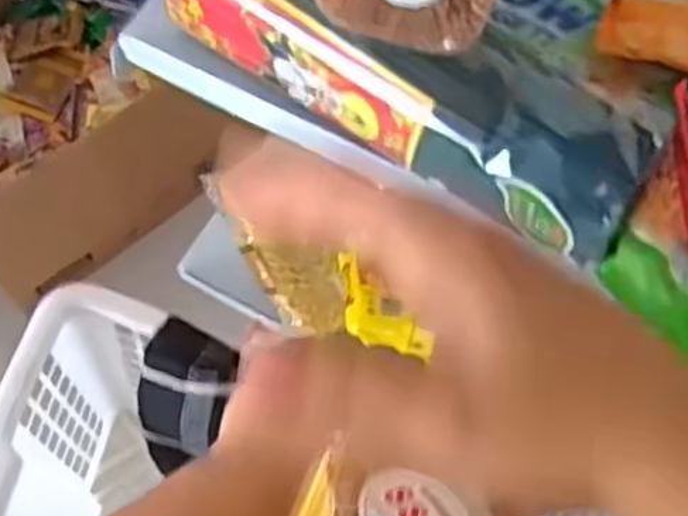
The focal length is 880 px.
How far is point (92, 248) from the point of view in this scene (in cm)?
138.1

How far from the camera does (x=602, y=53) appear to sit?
555mm

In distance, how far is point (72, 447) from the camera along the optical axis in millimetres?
529

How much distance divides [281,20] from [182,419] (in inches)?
9.44

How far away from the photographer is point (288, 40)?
0.526m

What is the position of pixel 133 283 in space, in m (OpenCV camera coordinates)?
(-0.349, 0.043, 1.434)

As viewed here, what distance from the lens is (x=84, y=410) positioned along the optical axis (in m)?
0.533

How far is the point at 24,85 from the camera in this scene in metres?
1.374

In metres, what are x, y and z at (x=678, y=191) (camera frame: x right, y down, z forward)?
(0.185, -0.036, 0.504)

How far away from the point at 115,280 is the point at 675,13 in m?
1.043

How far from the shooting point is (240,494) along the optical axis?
38.1 centimetres

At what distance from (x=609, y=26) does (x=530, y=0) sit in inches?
2.34

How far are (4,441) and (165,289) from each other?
3.374 feet

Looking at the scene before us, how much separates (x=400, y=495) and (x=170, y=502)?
11.5 centimetres

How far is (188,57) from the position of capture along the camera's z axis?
0.608 m

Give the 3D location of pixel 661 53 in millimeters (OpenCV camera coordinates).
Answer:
(190, -122, 550)

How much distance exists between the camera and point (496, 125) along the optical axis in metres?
0.476

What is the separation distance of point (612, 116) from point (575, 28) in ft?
0.402
